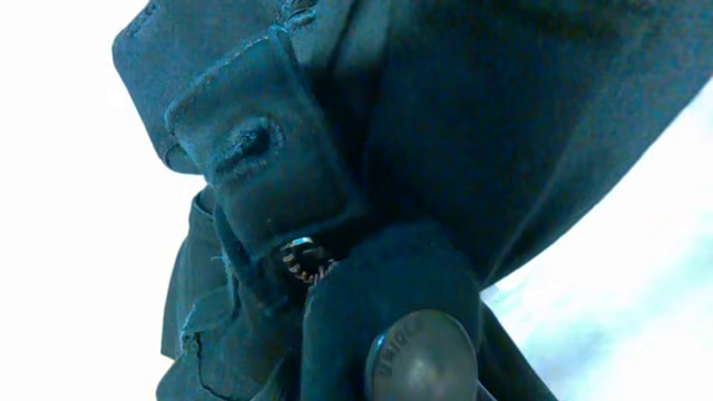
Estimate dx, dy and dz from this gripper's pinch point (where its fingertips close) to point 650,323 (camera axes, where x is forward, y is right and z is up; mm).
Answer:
(208, 248, -70)

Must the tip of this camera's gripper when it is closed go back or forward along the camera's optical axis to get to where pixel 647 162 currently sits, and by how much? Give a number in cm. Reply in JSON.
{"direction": "forward", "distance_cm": 24.6}

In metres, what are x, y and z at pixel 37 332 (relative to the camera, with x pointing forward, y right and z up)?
(0.441, -0.396, -0.161)

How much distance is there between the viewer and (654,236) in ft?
1.05

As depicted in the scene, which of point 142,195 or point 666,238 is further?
point 142,195

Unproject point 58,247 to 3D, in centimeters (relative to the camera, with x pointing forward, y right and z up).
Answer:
(39.9, -33.5, -5.2)

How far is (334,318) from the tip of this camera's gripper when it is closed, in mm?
32

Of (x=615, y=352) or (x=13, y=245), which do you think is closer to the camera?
(x=615, y=352)

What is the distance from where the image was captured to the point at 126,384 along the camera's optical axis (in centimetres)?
57.3

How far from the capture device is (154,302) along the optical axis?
1.703 ft

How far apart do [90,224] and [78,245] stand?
29 mm

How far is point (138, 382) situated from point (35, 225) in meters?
0.35

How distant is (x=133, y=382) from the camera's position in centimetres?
57.9

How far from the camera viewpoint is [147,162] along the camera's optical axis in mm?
411

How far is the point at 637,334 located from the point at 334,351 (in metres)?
0.35

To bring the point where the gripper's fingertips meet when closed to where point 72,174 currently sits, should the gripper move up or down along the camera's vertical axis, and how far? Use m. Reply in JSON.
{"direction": "up", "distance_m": 0.062}

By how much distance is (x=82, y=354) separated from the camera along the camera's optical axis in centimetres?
49.9

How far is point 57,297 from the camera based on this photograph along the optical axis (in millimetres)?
430

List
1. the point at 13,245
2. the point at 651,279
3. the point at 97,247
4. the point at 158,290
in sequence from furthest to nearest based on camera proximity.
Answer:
the point at 158,290 → the point at 97,247 → the point at 13,245 → the point at 651,279

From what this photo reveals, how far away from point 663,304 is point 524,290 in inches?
4.30

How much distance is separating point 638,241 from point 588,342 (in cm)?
10.3

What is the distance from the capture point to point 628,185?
1.127 ft

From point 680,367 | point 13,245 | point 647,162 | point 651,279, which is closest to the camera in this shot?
point 680,367

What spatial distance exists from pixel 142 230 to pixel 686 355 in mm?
563

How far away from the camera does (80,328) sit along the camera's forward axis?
474 millimetres

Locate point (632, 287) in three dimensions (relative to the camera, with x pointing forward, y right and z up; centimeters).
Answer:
(31.7, 24.2, -7.7)

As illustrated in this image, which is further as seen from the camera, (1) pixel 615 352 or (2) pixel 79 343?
(2) pixel 79 343
